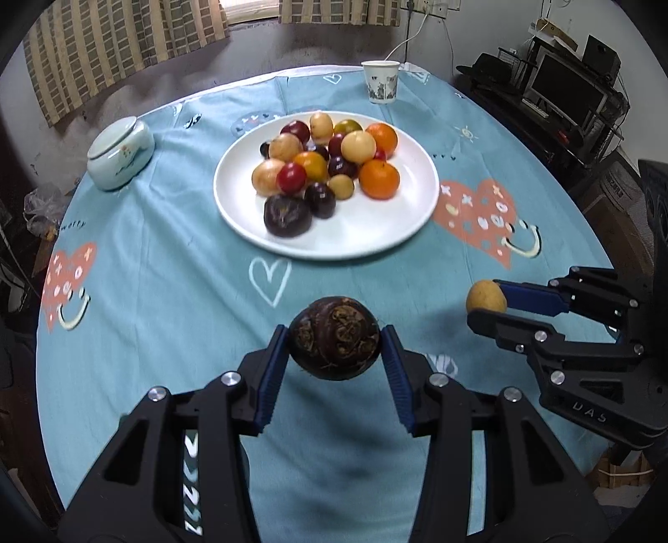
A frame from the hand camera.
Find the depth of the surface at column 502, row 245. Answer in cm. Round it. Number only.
26
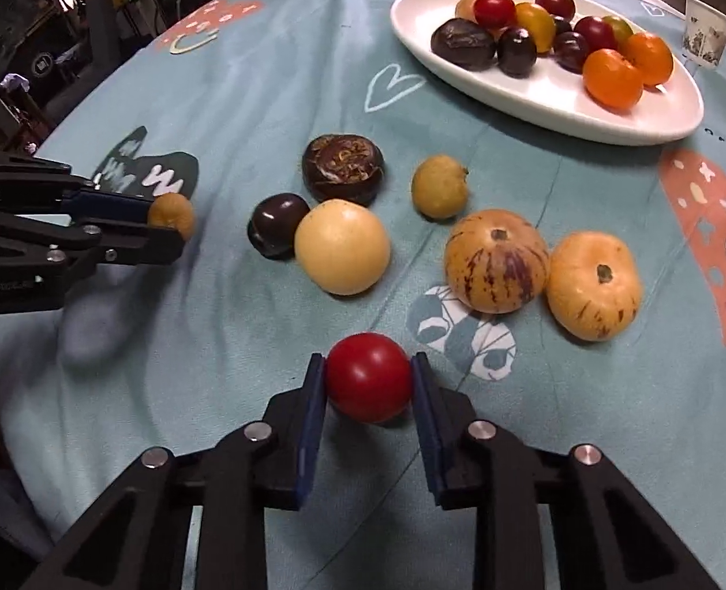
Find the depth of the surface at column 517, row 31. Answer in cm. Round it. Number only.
17
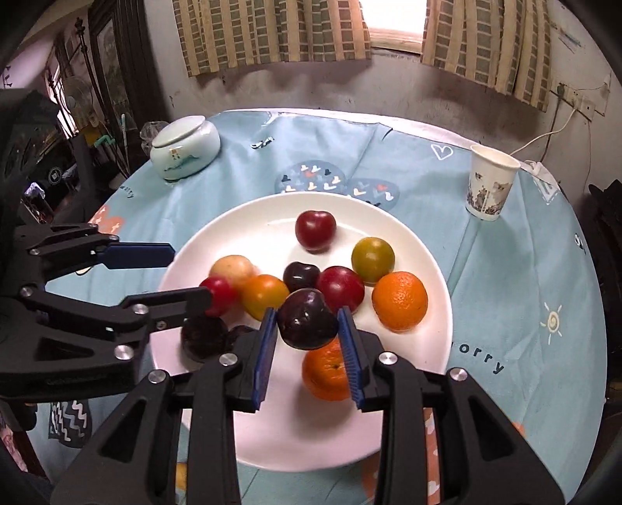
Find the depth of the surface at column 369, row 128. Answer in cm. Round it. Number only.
39
